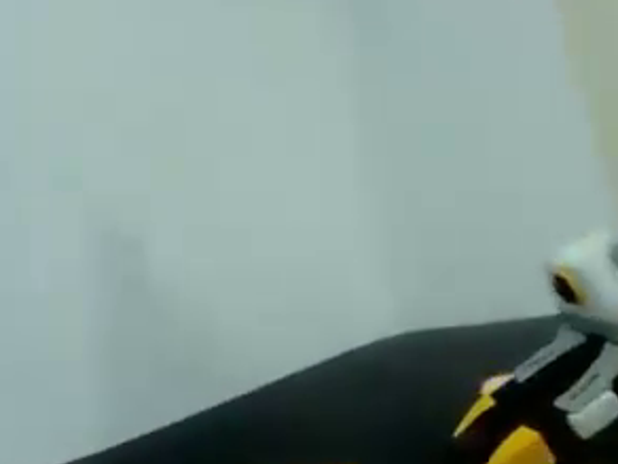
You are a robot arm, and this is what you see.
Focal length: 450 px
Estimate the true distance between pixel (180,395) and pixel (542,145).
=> approx 72.3 centimeters
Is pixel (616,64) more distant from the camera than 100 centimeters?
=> No
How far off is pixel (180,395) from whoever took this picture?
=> Roughly 62.5 centimeters from the viewpoint.
